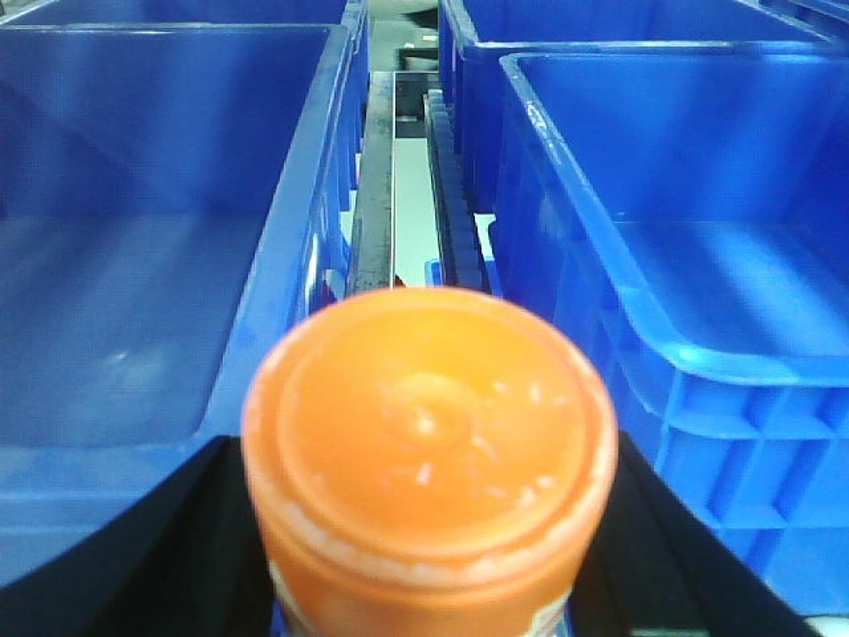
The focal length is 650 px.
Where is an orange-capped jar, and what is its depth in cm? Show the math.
Pixel: (431, 425)
Edge pixels: (244, 461), (617, 461)
Size in the image = 617 - 244 = 373 px
Real size ~ 4.7 cm
Depth = focal length * real size / size in the image = 650 * 4.7 / 373 = 8.2 cm
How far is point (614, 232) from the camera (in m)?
0.28
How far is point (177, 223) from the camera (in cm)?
57.4
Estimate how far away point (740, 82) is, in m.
0.54
